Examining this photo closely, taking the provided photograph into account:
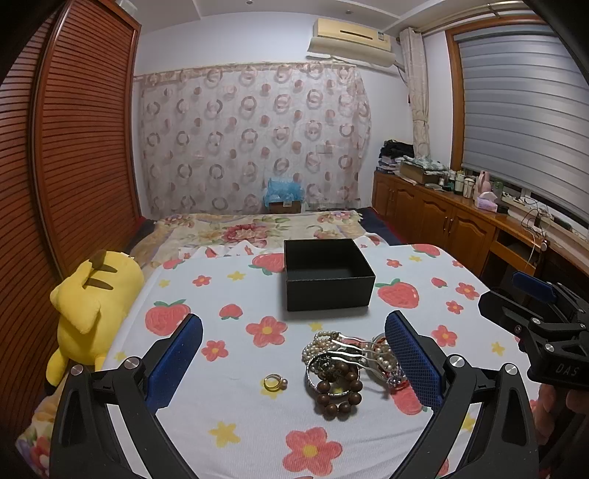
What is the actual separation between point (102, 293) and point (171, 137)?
1.88 meters

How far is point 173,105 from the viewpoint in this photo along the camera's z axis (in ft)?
5.23

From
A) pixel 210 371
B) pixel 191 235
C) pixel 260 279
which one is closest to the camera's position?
pixel 210 371

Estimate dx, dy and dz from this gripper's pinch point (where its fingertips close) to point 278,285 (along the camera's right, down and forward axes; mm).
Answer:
(-27, 26, 256)

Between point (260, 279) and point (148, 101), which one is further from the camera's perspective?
point (148, 101)

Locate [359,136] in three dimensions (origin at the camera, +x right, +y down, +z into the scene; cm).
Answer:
(67.1, -116.1, 203.9)

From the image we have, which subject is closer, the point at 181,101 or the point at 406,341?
the point at 406,341

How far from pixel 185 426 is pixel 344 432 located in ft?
0.53

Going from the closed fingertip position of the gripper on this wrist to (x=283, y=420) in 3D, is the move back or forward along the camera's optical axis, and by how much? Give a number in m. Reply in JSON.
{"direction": "forward", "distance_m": 0.050}

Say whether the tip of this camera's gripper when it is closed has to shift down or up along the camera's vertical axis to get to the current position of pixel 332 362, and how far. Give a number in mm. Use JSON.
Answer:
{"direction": "down", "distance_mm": 89}

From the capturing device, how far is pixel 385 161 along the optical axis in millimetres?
2100

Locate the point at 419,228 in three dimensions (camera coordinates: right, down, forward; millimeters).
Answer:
(1029, -184, 1652)

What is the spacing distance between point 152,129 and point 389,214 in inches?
98.72

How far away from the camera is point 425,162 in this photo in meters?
1.56

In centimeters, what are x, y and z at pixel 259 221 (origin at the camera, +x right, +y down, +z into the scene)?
(-22.3, -18.3, 143.3)

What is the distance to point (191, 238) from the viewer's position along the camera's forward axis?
1.18 metres

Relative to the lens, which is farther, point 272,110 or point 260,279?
point 272,110

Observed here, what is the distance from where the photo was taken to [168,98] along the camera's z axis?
1.55 metres

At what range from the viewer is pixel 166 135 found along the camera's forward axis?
171.4cm

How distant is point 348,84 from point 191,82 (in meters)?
1.54

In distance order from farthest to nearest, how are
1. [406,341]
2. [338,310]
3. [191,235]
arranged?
[191,235], [338,310], [406,341]

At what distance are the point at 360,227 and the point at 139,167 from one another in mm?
2116

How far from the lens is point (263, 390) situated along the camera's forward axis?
213 mm

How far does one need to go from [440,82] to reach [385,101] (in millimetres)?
678

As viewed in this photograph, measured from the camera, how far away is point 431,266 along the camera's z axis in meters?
0.44

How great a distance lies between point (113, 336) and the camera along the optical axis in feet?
1.34

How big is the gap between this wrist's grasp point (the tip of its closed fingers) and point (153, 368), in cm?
8.5
